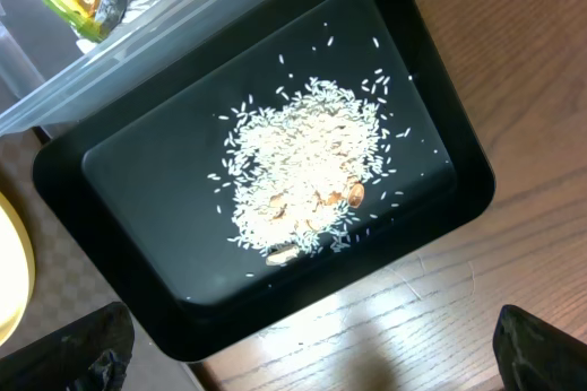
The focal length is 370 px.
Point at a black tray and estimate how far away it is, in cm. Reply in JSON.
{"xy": [124, 185], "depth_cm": 28.1}
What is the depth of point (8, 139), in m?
0.272
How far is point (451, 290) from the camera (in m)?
0.308
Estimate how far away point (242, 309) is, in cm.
30.5
